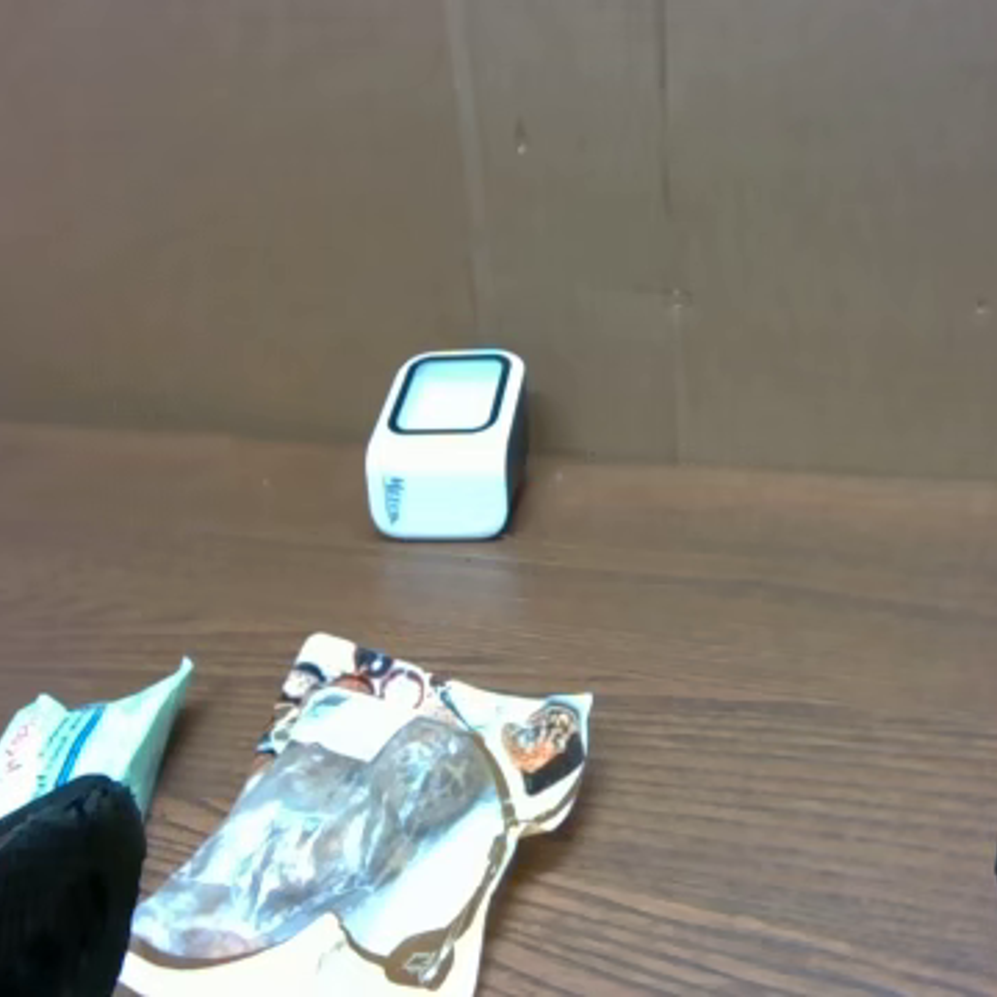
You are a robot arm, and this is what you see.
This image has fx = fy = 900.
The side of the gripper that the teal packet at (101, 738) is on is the left.
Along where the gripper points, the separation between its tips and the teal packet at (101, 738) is 0.219 meters.
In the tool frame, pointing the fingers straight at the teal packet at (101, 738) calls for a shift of 0.197 meters left and 0.172 meters down.
